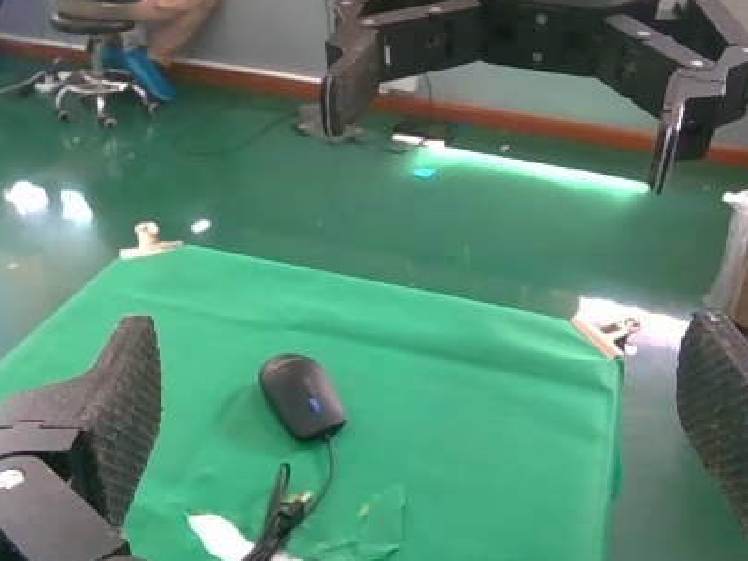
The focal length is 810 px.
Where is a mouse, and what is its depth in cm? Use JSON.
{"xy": [299, 394], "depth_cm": 72.9}
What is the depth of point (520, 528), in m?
0.647
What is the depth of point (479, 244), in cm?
259.6
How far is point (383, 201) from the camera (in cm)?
283.2
